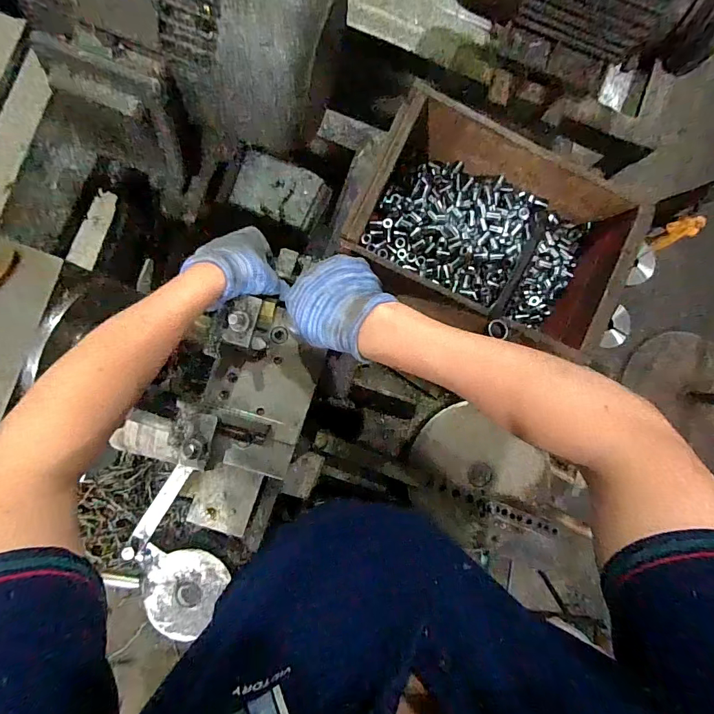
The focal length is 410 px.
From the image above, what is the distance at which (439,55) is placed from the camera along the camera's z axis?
2.309 ft

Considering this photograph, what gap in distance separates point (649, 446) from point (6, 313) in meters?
0.485

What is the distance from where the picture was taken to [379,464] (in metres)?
0.524

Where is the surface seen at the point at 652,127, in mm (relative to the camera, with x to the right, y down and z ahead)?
(528, -409, 739)

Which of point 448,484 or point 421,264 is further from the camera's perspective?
point 421,264

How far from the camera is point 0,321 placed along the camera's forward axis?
33.6 centimetres

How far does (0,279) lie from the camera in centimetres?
33.5

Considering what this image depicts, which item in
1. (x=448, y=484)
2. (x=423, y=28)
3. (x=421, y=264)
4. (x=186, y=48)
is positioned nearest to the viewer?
(x=186, y=48)

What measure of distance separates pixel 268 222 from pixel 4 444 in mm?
808

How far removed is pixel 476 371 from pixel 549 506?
317mm

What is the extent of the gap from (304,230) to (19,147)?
0.505 metres

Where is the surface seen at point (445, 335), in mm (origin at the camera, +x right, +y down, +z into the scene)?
(71, -17, 333)

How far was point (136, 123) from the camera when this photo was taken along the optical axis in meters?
0.413

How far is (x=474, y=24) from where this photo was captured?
709 millimetres

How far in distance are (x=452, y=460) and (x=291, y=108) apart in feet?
1.452

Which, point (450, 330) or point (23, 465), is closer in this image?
point (23, 465)

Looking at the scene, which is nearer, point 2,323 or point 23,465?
point 23,465

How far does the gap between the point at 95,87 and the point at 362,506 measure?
524mm

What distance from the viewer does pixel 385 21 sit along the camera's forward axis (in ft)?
2.274

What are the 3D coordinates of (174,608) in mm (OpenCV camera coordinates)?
(-204, 283, 465)

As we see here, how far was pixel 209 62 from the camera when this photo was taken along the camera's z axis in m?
0.408

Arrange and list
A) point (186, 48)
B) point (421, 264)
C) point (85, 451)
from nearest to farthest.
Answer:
point (85, 451) < point (186, 48) < point (421, 264)

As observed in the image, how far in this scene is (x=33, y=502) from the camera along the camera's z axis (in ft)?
0.759
